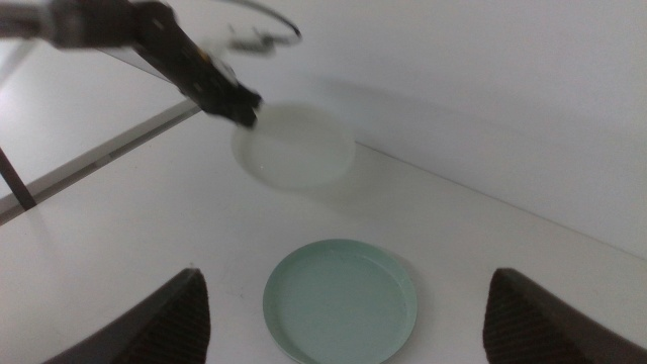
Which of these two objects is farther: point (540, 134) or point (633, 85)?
point (540, 134)

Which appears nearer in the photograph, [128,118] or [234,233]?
[234,233]

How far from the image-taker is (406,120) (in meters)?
0.72

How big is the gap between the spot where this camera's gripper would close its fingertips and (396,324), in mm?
444

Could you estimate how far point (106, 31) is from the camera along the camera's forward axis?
443 millimetres

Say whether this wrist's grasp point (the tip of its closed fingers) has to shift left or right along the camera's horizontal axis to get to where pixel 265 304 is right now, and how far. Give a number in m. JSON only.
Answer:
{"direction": "left", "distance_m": 0.068}

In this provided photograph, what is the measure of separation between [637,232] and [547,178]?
0.13m

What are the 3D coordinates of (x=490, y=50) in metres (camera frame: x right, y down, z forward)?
(0.220, -0.170, 0.580)

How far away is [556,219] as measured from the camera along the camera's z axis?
65.8 cm

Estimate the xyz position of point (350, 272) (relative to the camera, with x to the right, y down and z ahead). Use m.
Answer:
(0.044, 0.115, 0.594)

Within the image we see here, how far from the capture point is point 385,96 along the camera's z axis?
0.72m

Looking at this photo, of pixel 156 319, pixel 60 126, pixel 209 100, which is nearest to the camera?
pixel 156 319

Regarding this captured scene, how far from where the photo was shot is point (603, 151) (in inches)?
22.08

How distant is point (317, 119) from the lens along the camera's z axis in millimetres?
699

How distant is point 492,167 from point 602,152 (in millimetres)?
143

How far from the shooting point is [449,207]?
2.267 feet

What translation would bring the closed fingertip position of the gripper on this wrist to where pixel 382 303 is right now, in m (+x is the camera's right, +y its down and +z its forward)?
(0.073, 0.113, 0.437)

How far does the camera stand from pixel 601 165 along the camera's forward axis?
1.877 feet

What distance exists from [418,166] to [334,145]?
0.536ft

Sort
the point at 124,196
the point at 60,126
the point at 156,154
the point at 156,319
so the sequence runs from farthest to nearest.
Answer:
the point at 60,126 → the point at 156,154 → the point at 124,196 → the point at 156,319

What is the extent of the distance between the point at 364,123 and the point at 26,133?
619 mm

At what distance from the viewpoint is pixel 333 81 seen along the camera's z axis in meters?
0.78

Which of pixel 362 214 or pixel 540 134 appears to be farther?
pixel 362 214

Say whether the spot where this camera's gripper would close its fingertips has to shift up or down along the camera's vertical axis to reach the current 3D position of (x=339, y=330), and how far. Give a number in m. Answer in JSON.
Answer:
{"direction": "down", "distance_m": 0.137}

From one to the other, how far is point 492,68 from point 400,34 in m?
0.14

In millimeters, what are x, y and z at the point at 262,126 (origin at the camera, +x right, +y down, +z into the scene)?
(-81, -86, 682)

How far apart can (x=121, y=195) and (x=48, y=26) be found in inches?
13.88
